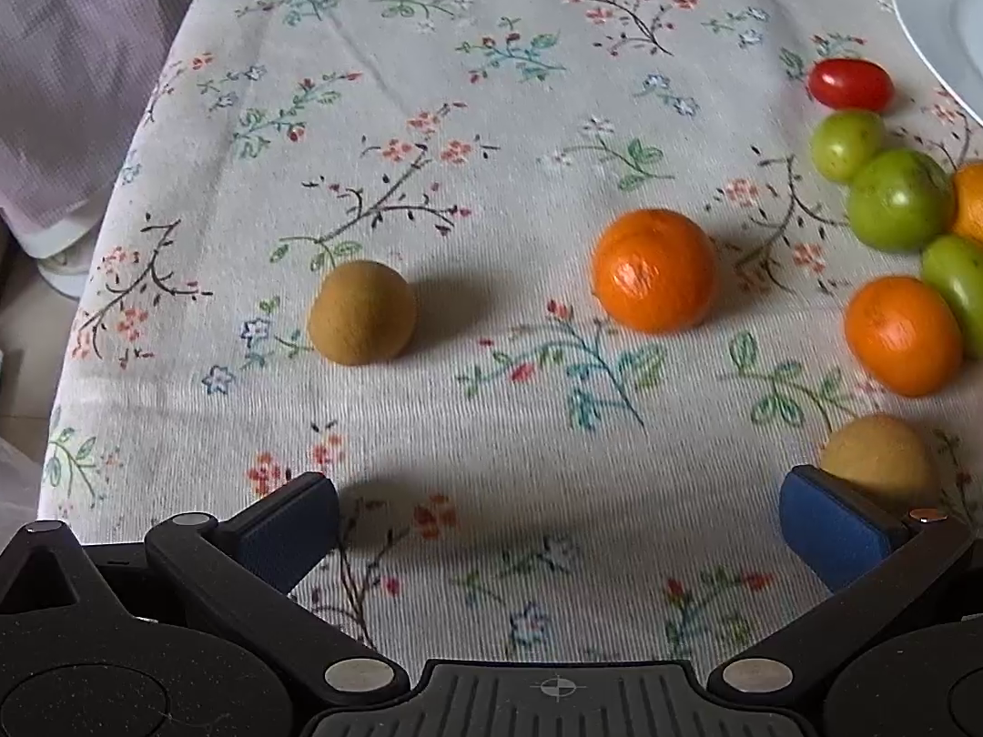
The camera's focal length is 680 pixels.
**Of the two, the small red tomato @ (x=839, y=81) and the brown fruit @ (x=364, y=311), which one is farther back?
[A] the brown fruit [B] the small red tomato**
B

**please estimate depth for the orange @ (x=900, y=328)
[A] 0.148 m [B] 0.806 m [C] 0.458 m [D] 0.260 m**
A

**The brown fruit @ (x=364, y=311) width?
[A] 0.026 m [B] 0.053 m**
A

